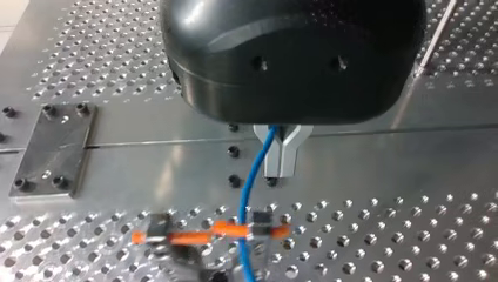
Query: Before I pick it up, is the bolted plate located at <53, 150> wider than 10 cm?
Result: no
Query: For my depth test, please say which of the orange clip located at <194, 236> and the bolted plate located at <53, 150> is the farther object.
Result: the bolted plate
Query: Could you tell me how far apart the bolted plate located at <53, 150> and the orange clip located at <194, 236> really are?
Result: ~26.6 cm
